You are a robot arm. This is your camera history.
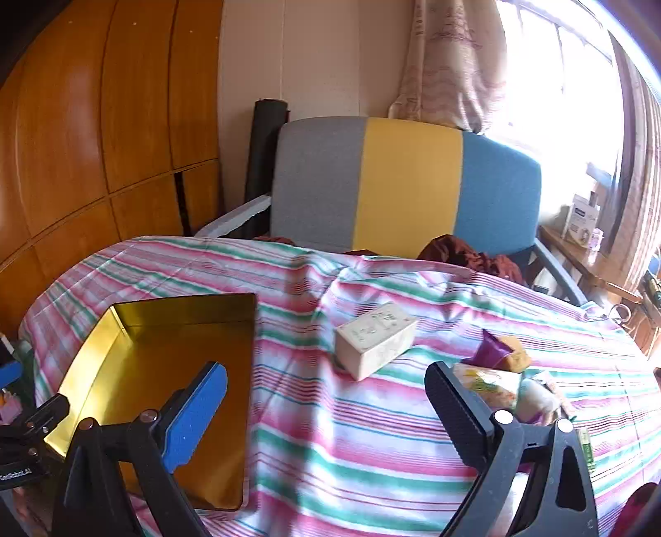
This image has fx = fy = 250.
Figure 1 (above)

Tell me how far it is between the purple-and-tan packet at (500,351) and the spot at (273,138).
46.3 inches
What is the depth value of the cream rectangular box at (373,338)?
10.9 inches
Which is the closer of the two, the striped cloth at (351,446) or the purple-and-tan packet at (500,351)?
The striped cloth
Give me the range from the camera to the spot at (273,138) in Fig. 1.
40.0 inches
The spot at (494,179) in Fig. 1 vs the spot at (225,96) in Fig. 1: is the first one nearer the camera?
Yes
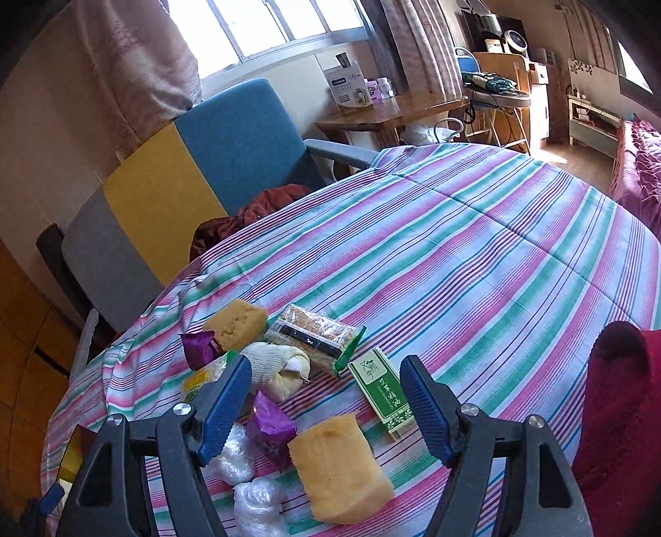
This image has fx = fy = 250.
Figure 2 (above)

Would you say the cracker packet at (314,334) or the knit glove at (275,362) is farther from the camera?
The cracker packet
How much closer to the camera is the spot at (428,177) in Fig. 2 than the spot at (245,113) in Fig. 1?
27.4 inches
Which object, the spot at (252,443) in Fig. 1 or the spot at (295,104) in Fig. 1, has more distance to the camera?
The spot at (295,104) in Fig. 1
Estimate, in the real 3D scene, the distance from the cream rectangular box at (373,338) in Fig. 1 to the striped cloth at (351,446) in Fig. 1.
4.7 inches
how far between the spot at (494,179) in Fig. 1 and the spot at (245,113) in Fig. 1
49.4 inches
